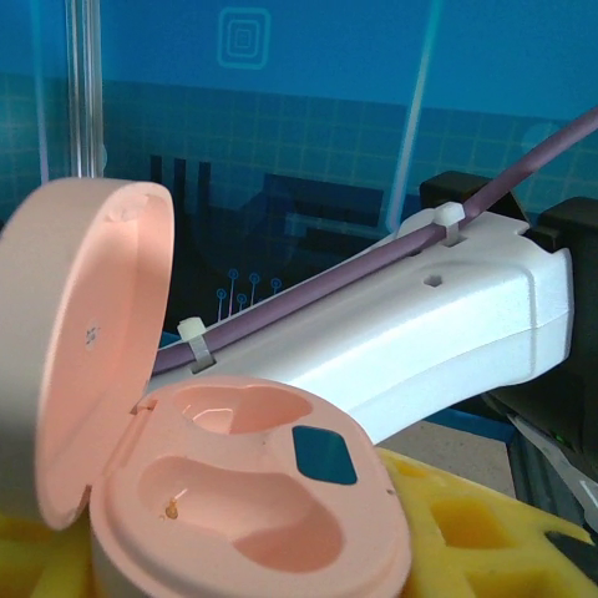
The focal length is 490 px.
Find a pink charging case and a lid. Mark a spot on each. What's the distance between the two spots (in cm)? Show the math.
Pink charging case: pixel (223, 486), depth ≈ 6.3 cm
Lid: pixel (65, 318), depth ≈ 4.8 cm
Difference in the image plane ≈ 2.7 cm
Depth difference = 6.3 - 4.8 = 1.5 cm
Distance = sqrt(difference in the image plane^2 + depth difference^2) = sqrt(2.7^2 + 1.5^2) = 3.1 cm
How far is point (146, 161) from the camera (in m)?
0.777
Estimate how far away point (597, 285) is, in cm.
15.0
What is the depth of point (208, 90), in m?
0.702
